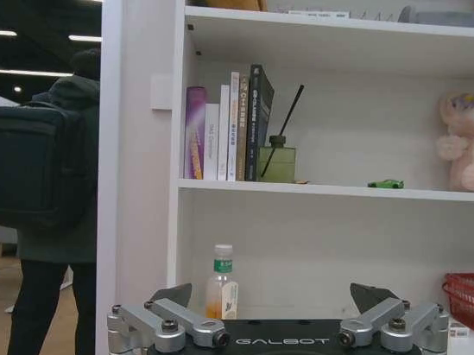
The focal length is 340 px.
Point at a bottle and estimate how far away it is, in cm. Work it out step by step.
Pixel: (221, 302)
Opposite edges: (207, 282), (235, 282)
Size in pixels = 235 − 207 = 28 px
Physical size ≈ 6.1 cm
Distance from the camera = focal length × physical size ÷ size in pixels = 340 × 6.1 ÷ 28 = 74.1 cm
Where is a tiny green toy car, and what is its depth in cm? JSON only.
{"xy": [389, 181], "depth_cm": 81.0}
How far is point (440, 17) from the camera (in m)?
0.748
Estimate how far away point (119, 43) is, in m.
0.904
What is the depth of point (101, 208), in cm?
91.0
